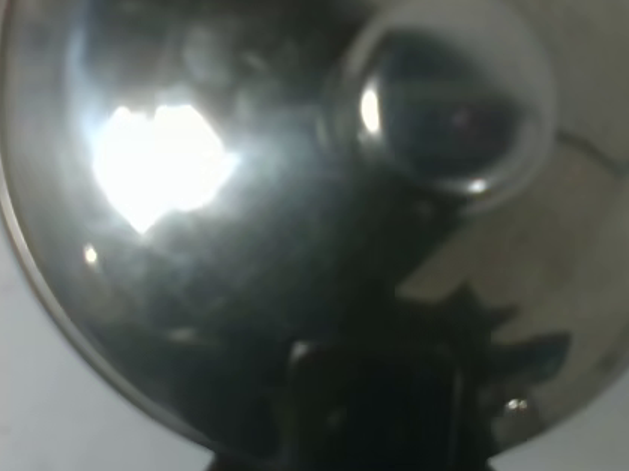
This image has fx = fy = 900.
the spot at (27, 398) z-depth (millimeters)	241
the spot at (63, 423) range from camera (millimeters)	242
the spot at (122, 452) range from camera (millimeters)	243
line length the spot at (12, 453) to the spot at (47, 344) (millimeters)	30
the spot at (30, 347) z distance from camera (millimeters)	243
